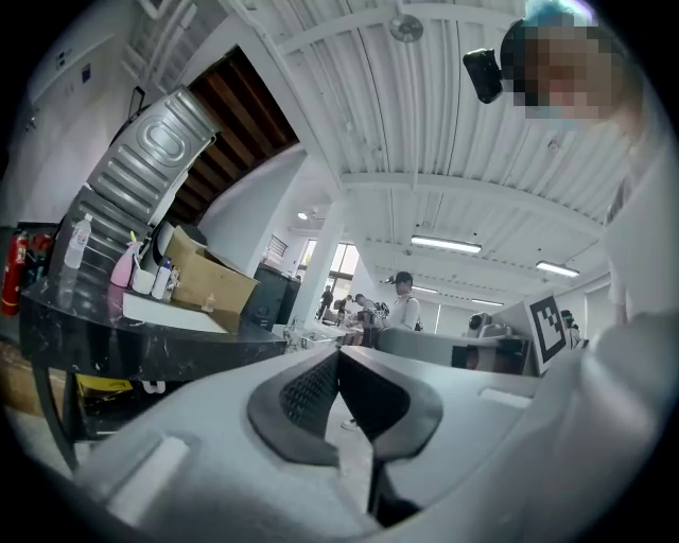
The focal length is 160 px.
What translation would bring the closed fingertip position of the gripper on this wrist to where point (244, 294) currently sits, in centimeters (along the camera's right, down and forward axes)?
(-68.8, 11.8, 94.1)

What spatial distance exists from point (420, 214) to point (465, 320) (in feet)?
14.674

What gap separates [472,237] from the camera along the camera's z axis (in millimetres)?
2413

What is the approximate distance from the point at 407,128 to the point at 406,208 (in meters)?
1.316

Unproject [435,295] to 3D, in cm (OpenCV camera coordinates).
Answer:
(312.0, 80.5, 470.5)

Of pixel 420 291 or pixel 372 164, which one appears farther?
pixel 420 291

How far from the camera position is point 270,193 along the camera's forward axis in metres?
1.589

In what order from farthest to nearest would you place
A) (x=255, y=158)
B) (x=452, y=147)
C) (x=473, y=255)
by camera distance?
(x=473, y=255), (x=255, y=158), (x=452, y=147)

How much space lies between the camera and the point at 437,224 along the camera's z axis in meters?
2.497

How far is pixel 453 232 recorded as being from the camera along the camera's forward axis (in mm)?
2529

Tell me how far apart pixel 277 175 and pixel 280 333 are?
1759 millimetres

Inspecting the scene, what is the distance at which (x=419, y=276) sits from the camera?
4.623 m

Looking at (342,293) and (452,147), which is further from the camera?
(342,293)

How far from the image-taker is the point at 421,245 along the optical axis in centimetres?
338.1

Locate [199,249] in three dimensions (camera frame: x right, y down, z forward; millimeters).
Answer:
(-1181, -177, 1107)

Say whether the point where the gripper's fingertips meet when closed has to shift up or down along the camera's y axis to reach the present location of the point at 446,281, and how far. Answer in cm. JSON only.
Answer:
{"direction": "down", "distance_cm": 28.0}

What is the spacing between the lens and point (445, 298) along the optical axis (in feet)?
15.077

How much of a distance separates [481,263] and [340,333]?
341.1 centimetres

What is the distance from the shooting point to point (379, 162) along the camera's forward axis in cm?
178.6

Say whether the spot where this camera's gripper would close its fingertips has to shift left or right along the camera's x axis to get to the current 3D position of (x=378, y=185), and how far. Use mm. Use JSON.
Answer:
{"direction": "right", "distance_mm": 501}

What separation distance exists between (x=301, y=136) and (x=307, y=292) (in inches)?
72.26

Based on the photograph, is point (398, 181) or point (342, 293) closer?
point (398, 181)

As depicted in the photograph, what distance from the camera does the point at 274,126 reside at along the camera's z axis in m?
1.355

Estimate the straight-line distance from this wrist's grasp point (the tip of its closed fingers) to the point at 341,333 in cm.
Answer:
247.0

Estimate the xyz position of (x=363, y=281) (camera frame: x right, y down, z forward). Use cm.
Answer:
(72.0, 32.8, 470.5)

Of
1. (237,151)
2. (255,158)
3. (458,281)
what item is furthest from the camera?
(458,281)

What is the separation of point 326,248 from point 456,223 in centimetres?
222.0
